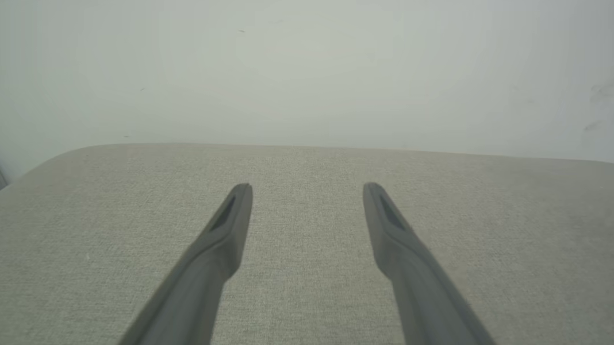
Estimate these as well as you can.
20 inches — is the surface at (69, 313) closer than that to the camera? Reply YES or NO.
YES.
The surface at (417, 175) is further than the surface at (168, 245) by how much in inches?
About 5.0 inches.
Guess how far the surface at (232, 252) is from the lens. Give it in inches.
About 3.3 inches.
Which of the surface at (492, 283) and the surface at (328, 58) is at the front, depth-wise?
The surface at (492, 283).
